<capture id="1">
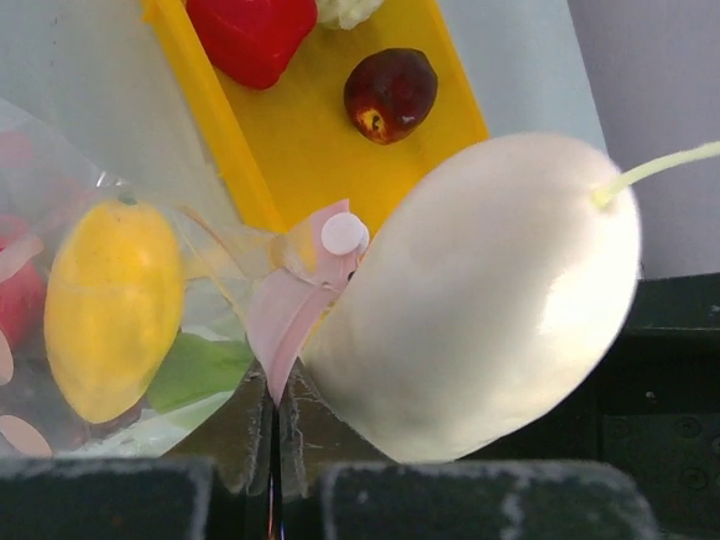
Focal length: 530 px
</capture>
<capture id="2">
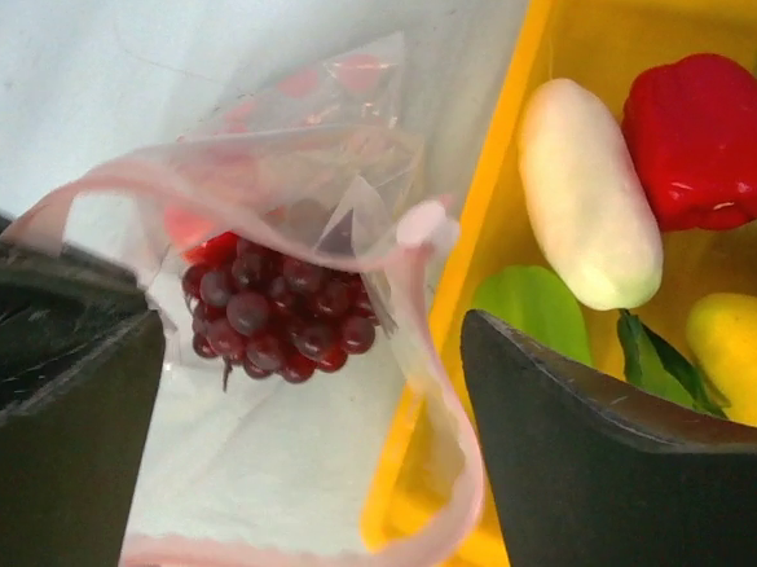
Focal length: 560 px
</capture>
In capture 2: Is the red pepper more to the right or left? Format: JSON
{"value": "right"}
